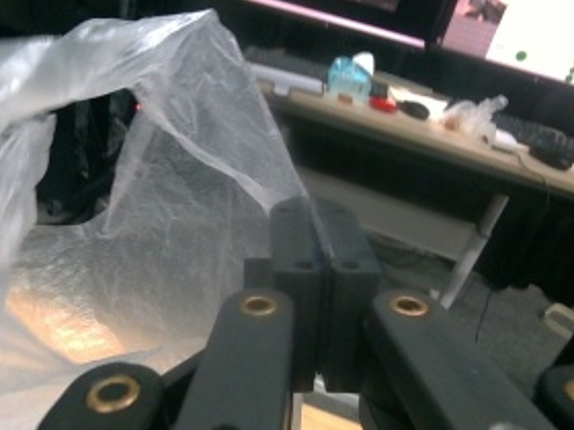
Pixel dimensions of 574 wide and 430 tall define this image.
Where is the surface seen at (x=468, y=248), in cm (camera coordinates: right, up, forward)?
(61.7, -11.6, 153.7)

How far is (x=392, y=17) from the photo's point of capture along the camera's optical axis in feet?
4.327

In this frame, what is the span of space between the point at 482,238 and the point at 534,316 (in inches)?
23.14

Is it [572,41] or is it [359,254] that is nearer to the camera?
[359,254]

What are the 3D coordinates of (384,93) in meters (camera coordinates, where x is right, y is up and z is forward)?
(0.264, 0.333, 1.232)

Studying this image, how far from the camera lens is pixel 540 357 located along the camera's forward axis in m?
1.614

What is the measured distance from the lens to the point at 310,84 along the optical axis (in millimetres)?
1160

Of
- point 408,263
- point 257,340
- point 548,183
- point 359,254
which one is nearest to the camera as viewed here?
point 257,340

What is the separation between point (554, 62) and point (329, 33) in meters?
0.646

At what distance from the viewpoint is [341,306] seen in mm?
80

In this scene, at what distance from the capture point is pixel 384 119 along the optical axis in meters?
1.073

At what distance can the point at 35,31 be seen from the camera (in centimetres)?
103.7

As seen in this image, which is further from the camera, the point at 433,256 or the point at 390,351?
the point at 433,256

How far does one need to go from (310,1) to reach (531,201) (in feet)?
2.805

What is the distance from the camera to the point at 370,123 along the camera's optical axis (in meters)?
1.015

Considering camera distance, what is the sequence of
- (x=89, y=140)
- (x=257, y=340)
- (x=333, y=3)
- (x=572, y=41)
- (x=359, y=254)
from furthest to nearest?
(x=89, y=140) → (x=333, y=3) → (x=572, y=41) → (x=359, y=254) → (x=257, y=340)

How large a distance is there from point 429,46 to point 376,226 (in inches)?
25.16

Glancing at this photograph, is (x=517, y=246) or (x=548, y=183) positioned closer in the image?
(x=548, y=183)

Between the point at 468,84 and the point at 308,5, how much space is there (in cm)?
55.7

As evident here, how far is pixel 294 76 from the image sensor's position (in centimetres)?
118.6

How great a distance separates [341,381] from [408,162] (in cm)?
90.4

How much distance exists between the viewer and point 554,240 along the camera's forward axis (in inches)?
72.38

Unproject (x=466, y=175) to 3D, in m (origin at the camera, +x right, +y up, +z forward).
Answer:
(0.378, 0.084, 0.956)
